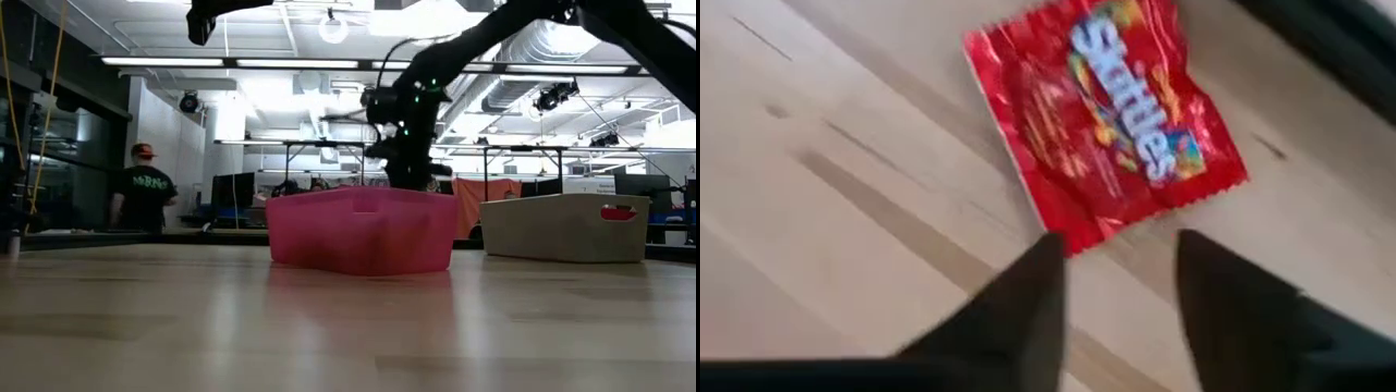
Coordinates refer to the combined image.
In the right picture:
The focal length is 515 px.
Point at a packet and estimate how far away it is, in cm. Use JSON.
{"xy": [1102, 100], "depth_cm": 17.3}
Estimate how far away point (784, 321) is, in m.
0.196
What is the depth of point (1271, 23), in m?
0.172
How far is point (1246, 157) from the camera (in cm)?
17.8
